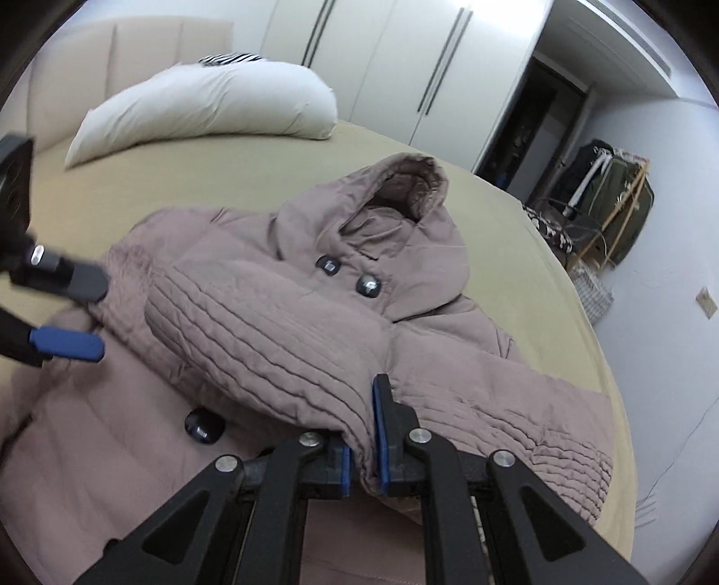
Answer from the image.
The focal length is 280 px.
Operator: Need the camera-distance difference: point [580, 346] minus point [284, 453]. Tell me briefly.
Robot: It's 32.1 cm farther away.
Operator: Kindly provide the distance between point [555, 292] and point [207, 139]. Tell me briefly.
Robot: I'd say 95.2 cm.
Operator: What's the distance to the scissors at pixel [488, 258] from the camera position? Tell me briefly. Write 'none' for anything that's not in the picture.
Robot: none
